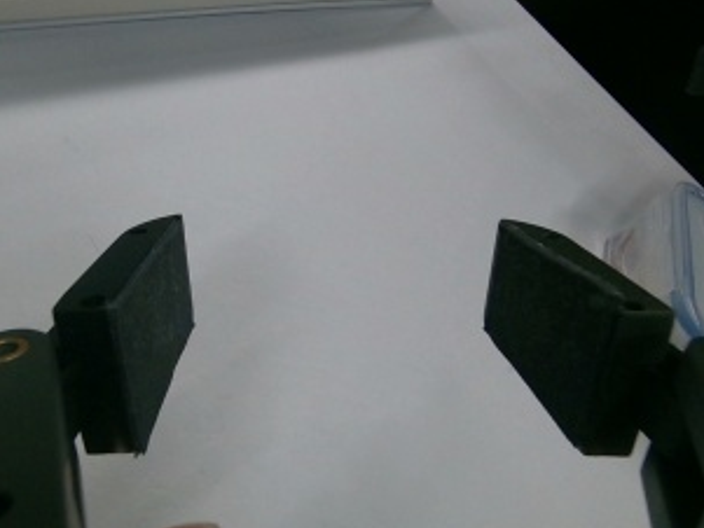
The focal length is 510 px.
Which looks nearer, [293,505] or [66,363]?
[66,363]

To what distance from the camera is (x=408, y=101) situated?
0.306 meters

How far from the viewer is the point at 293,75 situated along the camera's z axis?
0.870ft

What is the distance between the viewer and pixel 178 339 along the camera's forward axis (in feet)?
0.322

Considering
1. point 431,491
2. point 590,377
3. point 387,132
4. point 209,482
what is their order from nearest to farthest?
point 590,377 → point 209,482 → point 431,491 → point 387,132

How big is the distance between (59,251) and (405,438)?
0.133 metres

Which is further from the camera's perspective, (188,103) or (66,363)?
(188,103)

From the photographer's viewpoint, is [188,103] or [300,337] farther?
[188,103]

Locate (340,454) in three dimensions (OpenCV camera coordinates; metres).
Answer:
(-0.004, 0.062, 0.166)

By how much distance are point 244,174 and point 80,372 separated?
151 mm

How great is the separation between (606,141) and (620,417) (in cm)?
38.8

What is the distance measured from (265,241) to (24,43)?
0.125 meters

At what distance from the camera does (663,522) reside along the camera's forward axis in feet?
0.235

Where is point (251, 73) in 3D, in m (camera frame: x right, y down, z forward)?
(-0.050, -0.095, 0.249)

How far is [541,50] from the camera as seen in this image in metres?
0.462

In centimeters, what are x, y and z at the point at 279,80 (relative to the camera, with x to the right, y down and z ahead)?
(-3.7, -9.4, 25.7)

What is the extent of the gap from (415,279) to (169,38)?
0.530ft

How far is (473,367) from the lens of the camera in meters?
0.216

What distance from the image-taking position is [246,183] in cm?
20.9

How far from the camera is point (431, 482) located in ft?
0.583

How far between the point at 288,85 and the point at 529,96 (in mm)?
215

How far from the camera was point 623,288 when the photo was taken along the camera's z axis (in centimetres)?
8.4

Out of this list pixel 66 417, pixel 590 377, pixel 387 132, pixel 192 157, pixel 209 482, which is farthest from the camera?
pixel 387 132
